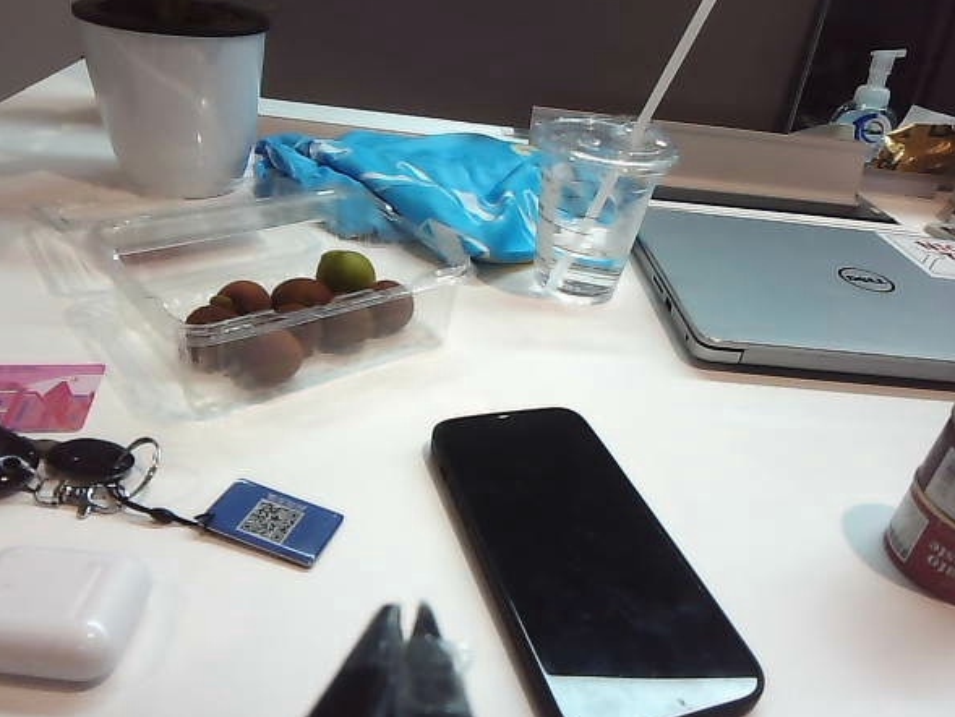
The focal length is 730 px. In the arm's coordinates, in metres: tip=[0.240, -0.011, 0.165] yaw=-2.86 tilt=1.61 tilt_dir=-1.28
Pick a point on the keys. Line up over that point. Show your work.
Keys: pixel (91, 461)
Going straight down, the gripper lands: below the image
Offset right in the image ~ -0.137 m
Offset up in the image ~ 0.177 m
Image right, in the arm's axes = (cos(yaw), sin(yaw)) = (cos(-2.86), sin(-2.86)) = (-0.961, -0.278)
Image up, in the arm's axes = (-sin(yaw), cos(yaw)) = (0.278, -0.961)
Move = offset right * image right + offset up * image up = -0.137 * (-0.961, -0.278) + 0.177 * (0.278, -0.961) = (0.181, -0.132) m
Goal = tip + move = (0.240, -0.011) + (0.181, -0.132) = (0.421, -0.143) m
Distance to move = sqrt(0.181**2 + (-0.132)**2) = 0.224 m
Lined up before moving (within 0.02 m)? 0.224 >= 0.02, so no
